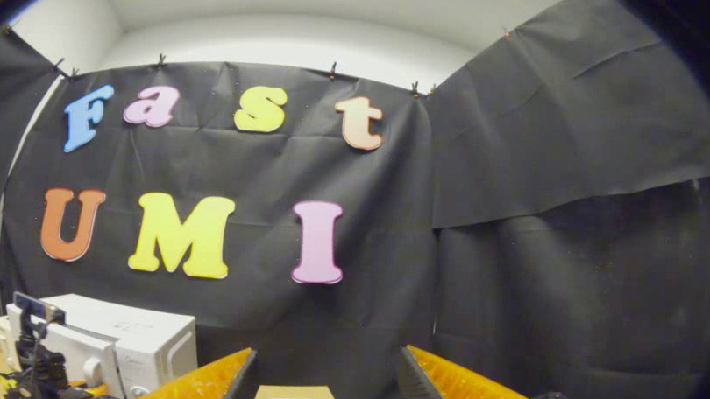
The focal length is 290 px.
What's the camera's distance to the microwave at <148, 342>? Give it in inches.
12.8
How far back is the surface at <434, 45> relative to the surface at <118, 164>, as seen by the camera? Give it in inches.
39.6
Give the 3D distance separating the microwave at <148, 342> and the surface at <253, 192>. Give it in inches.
25.6
